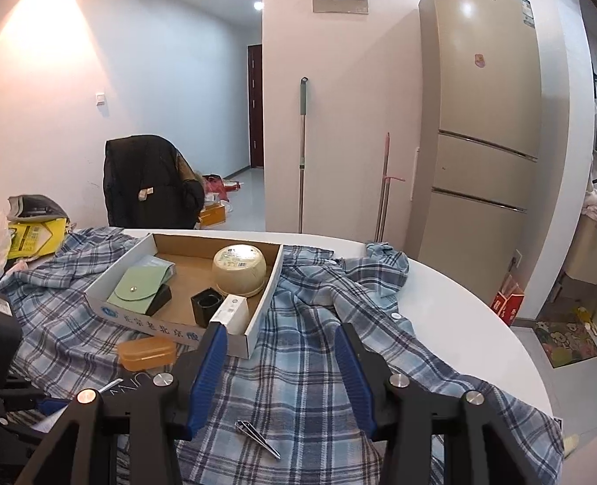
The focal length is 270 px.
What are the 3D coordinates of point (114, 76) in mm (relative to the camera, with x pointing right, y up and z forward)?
(-1450, 1398, 1503)

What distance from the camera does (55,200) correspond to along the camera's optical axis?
4.161ft

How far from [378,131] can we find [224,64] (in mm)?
2892

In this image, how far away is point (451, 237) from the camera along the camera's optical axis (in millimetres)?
1098

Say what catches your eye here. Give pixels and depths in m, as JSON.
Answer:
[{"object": "clippers", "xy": [257, 438], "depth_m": 0.179}, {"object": "plaid-covered desk", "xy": [446, 313], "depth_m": 0.340}]

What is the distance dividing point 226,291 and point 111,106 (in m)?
2.199

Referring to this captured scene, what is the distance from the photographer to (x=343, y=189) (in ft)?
5.328

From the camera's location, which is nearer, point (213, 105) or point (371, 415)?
point (371, 415)

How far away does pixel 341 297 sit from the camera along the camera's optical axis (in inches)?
12.29

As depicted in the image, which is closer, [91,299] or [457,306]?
[91,299]

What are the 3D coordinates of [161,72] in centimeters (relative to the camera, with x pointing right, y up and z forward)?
(-130.6, 172.5, 203.0)

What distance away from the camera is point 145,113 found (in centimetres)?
199.1

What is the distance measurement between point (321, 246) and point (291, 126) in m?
1.264

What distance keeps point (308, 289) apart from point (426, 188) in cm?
104.0

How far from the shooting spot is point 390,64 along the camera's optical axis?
1234 mm

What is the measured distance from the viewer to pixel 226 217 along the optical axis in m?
2.566

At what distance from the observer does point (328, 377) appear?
0.245 metres
